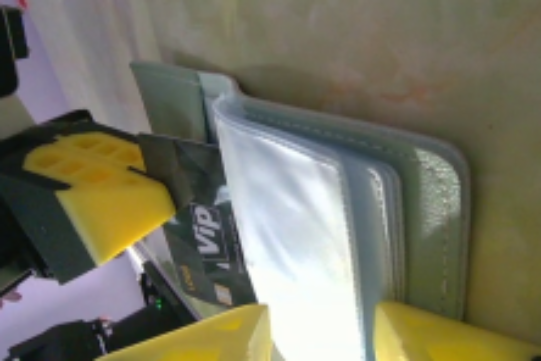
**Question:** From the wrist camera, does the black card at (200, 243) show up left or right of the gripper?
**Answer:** Left.

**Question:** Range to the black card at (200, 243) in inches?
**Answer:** 6.4 inches.

